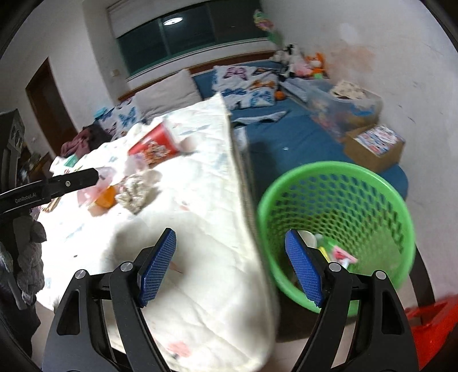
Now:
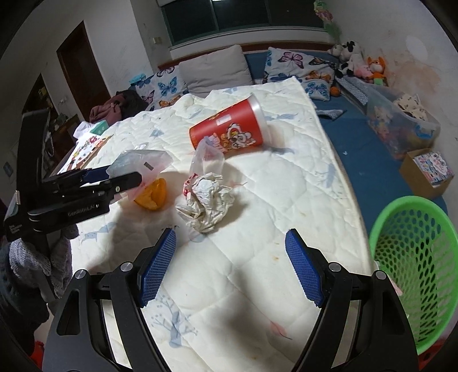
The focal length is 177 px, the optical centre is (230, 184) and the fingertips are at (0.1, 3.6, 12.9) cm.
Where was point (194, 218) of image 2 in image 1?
[126, 202]
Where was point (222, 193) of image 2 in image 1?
[139, 183]
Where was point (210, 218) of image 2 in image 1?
[135, 201]
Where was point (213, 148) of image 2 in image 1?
[142, 161]
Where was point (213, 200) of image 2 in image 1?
[134, 188]
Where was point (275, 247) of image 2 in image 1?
[172, 212]
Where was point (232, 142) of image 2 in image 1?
[154, 154]
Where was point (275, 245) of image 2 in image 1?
[172, 211]
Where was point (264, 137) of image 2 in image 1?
[175, 146]
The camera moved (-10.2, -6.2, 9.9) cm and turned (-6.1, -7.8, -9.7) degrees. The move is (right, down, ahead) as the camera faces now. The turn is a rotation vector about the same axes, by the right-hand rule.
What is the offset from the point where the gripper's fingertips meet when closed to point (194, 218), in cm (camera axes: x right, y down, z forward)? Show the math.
In image 1: (126, 202)
Lens distortion: large, but it mostly cancels out here
Without the rotation = (126, 202) rotated by (6.1, 7.8, 9.7) degrees = (156, 168)
Parallax in y = 168 − 218 = -50 px
Pixels from centre = 168 − 184 = -16 px
Depth = (focal length × move down − pixels from centre × move ahead) / parallax = (177 × (-6.2) − (-16) × 9.9) / (-50) = (-1097.4 − (-158.4)) / (-50) = -939 / (-50) = 18.8 cm
Right of the camera ≈ -4.0 cm
Down from the camera ≈ 3.7 cm
Offset = (right, down, depth) − fingertips = (-4.0, 3.7, 18.8) − (0.1, 3.6, 12.9) = (-4.1, 0.1, 5.9) cm
Between the fingers? no
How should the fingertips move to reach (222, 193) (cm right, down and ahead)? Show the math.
In image 1: (139, 183)
Lens distortion: too large to triangulate
Depth ≈ 18.5 cm
Right of the camera = (x − centre x) × depth / focal length = (222 − 230) × 18.5 / 177 = -0.8 cm
Down from the camera = (y − centre y) × depth / focal length = (193 − 184) × 18.5 / 177 = 0.9 cm
Offset = (right, down, depth) − fingertips = (-0.8, 0.9, 18.5) − (0.1, 3.6, 12.9) = (-0.9, -2.7, 5.6) cm
Between the fingers? no
